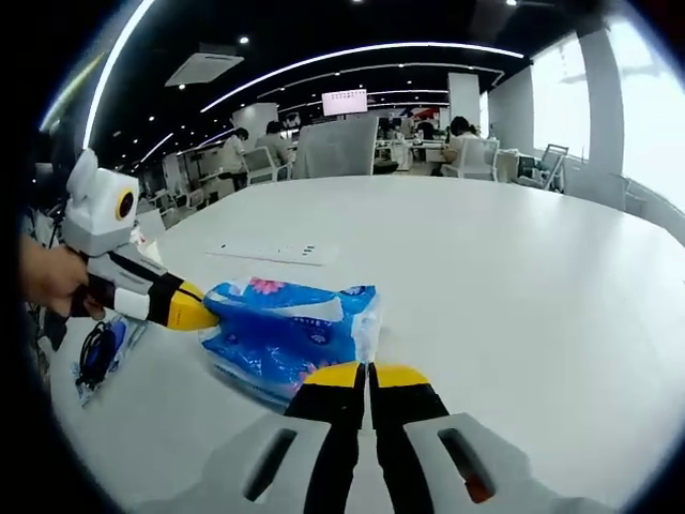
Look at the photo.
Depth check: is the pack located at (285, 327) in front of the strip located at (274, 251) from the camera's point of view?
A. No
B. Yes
B. Yes
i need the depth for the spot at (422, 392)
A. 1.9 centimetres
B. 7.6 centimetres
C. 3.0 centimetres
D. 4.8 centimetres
B. 7.6 centimetres
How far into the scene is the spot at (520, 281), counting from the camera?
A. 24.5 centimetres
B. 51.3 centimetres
A. 24.5 centimetres
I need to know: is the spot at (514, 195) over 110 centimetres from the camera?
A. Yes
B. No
B. No
